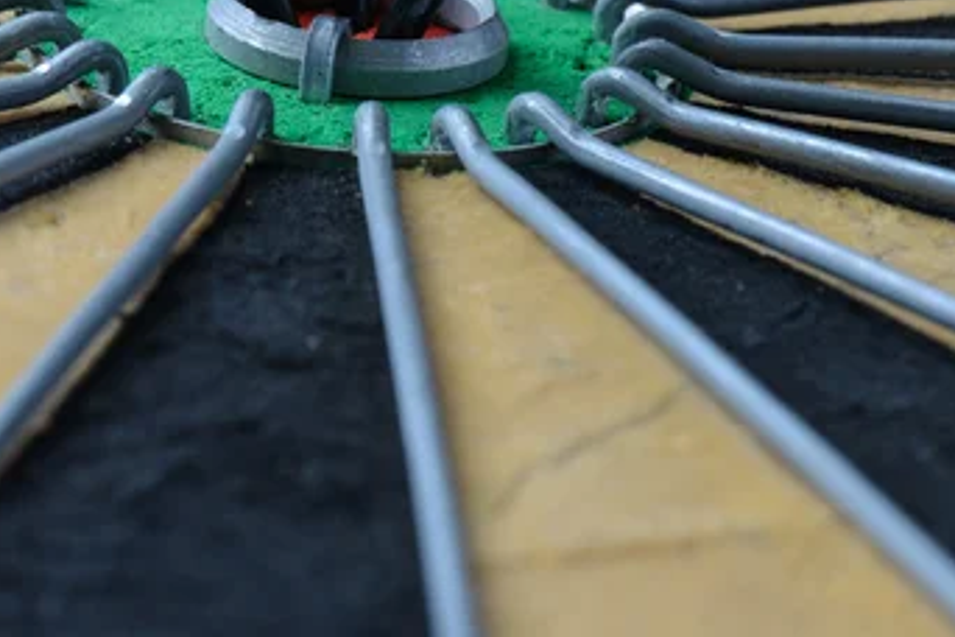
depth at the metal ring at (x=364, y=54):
158mm.
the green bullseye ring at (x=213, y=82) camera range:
159mm.
